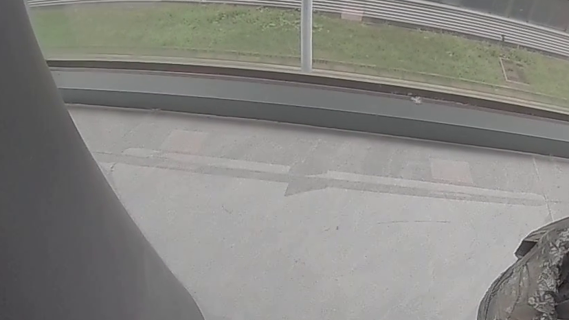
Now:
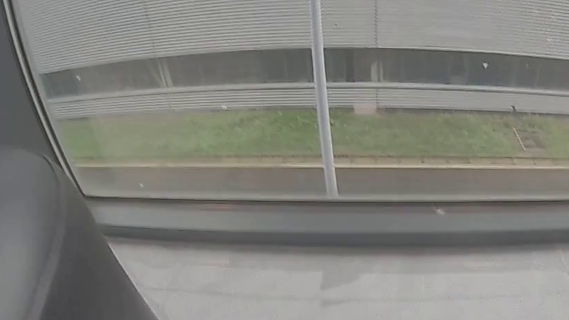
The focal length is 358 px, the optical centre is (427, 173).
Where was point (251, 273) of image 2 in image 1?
[208, 142]
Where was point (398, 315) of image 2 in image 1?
[359, 198]
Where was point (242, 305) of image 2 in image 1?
[195, 173]
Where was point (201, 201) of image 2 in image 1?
[164, 66]
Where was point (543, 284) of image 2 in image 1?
[513, 190]
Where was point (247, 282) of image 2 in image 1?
[203, 151]
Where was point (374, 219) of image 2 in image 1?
[346, 99]
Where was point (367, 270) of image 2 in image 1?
[332, 149]
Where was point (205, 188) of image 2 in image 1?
[170, 52]
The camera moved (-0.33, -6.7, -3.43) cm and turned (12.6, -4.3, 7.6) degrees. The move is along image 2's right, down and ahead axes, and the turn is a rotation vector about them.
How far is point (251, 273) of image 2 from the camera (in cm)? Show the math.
Match in image 1: (208, 142)
Lens distortion: too large to triangulate
Depth by eye ~ 61.5 cm
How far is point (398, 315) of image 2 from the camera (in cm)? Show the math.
Match in image 1: (359, 198)
Lens distortion: too large to triangulate
Depth by eye ~ 57.7 cm
